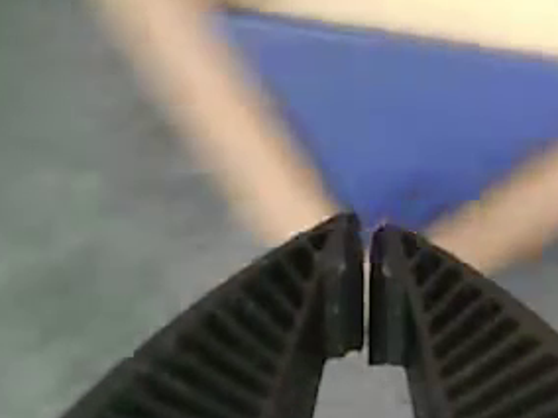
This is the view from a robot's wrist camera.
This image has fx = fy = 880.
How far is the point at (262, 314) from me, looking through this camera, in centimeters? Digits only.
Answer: 10.9
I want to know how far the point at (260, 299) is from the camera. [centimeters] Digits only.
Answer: 11.3
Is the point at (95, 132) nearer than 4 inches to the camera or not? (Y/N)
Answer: N
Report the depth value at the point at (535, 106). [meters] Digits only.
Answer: 0.130
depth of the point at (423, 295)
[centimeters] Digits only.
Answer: 11.1
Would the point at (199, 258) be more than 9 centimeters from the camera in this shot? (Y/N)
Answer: Y
